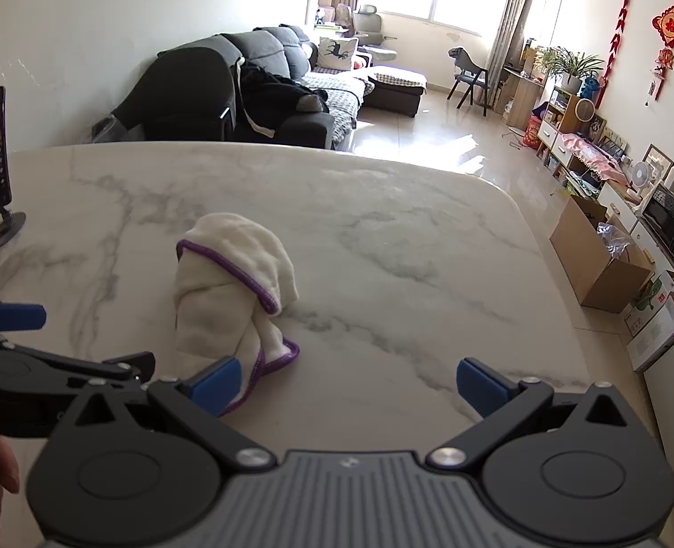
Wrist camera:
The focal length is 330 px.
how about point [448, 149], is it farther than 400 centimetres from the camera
no
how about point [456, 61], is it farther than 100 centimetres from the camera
yes
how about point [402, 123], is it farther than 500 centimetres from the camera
no
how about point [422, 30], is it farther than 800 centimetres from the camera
no
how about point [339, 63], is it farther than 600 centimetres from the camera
no
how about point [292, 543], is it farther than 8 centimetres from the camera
no
